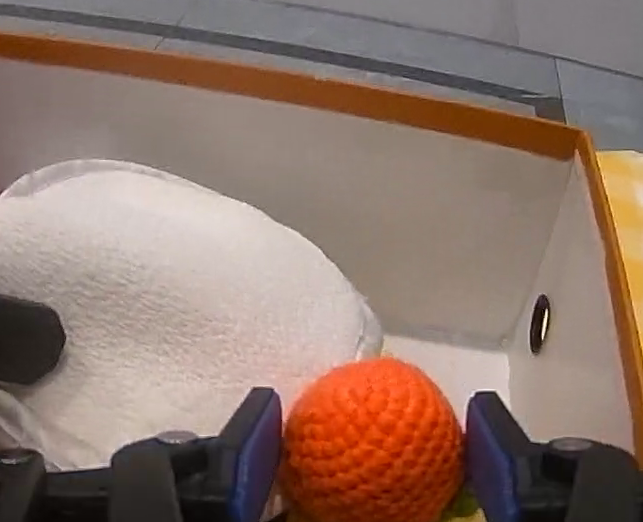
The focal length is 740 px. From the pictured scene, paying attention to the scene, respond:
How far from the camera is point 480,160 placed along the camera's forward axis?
0.875ft

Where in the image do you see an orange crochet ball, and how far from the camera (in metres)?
(373, 453), 0.126 metres

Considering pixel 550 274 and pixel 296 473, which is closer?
pixel 296 473

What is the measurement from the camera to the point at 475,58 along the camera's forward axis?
149.4 centimetres

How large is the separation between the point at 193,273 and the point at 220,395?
0.031 m

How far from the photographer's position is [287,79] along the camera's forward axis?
0.259m

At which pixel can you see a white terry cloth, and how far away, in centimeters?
(148, 276), 18.1 centimeters

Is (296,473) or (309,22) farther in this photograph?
(309,22)

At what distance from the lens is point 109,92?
0.887 feet

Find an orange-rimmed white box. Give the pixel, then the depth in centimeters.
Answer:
[238,76], 26.1 centimeters

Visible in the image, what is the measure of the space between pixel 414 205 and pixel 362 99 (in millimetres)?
47

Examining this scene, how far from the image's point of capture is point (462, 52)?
59.43 inches

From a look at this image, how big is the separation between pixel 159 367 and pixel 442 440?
0.078m

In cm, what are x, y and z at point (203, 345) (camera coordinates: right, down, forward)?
(-2.9, 2.1, 18.5)

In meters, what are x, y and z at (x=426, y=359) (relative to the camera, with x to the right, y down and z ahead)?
(0.044, 0.042, 0.315)

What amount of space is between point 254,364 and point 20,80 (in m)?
0.162

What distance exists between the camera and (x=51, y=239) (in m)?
0.170

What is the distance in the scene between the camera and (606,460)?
0.090 metres

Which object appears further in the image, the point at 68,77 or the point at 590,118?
the point at 590,118

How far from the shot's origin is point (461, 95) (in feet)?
4.496
